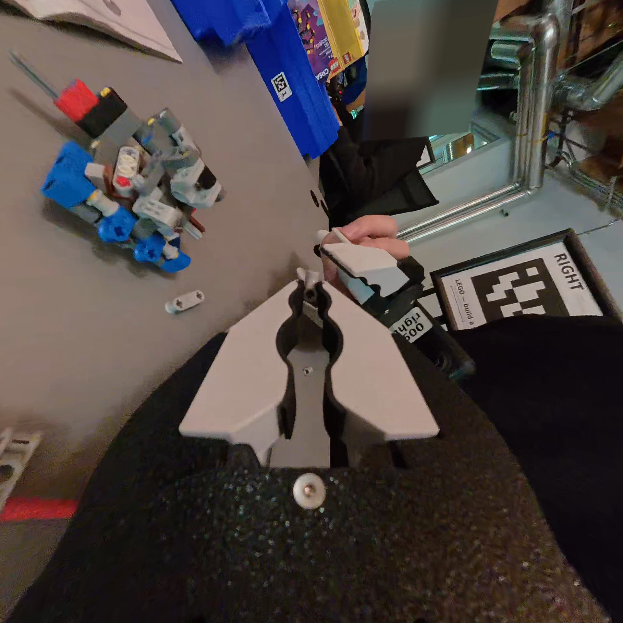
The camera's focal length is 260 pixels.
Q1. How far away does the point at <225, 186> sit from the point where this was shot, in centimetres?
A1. 23.5 cm

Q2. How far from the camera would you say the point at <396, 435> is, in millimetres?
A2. 64 mm

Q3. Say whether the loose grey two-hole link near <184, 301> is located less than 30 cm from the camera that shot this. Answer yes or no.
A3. yes

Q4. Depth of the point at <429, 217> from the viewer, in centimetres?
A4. 399.6 cm

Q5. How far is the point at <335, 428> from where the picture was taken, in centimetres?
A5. 7.5 cm

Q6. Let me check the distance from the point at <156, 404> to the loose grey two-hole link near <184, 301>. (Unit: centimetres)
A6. 8.7 cm

